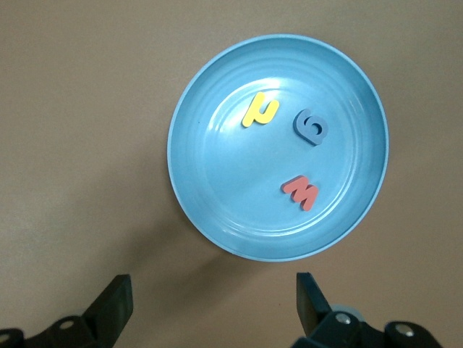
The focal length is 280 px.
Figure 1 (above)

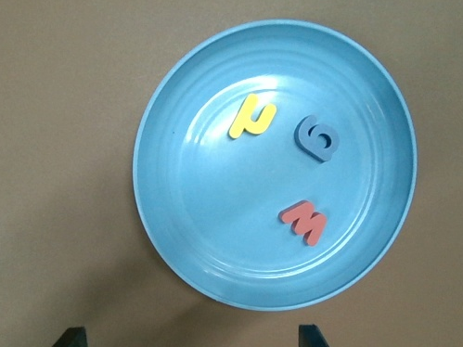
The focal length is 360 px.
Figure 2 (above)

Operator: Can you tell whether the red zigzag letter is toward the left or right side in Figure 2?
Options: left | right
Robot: right
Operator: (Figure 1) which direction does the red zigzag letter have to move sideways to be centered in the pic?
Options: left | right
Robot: left
